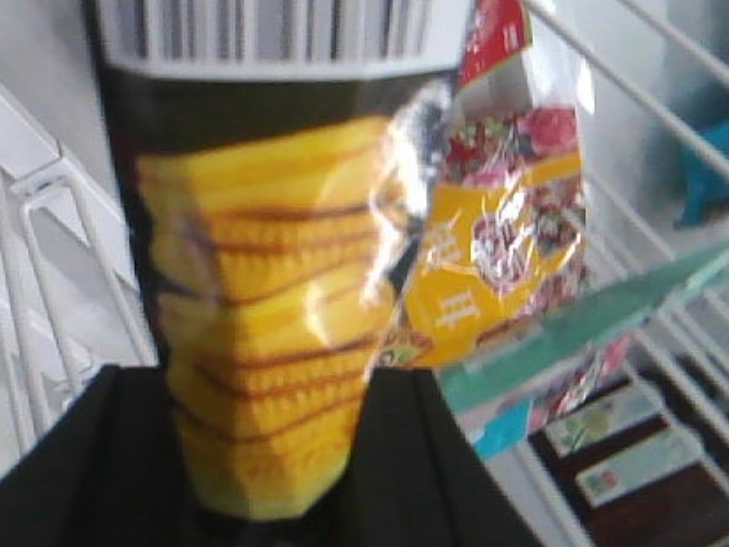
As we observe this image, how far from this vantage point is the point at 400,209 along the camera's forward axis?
81mm

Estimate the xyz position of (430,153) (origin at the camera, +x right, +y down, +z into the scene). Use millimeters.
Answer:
(6, -11, 81)

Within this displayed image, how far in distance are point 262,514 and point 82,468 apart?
20 millimetres

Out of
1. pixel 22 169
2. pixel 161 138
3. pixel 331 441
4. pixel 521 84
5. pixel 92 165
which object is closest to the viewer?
pixel 161 138

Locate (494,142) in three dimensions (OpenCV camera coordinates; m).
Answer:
(0.089, -0.090, 0.609)

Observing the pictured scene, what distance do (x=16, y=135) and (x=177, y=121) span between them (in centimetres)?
42.4

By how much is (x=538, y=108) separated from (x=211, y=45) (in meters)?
0.56

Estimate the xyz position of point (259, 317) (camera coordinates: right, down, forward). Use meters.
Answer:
(-0.009, 0.004, 0.078)

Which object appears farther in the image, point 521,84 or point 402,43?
point 521,84

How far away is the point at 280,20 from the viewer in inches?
2.69

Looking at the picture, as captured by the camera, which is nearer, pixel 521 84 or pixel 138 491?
pixel 138 491

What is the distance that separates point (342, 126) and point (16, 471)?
0.146ft

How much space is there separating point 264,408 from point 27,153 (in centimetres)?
42.4

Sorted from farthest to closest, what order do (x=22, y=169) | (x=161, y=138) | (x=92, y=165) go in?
(x=92, y=165) > (x=22, y=169) > (x=161, y=138)

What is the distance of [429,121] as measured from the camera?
0.257 ft

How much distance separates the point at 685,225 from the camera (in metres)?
0.86

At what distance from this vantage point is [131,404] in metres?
0.10

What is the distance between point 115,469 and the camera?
0.09 meters

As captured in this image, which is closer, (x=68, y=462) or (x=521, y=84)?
(x=68, y=462)

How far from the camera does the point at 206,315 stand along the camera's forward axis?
0.257ft

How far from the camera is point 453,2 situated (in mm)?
73

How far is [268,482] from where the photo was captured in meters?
0.09

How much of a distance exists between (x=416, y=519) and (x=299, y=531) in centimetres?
1.5
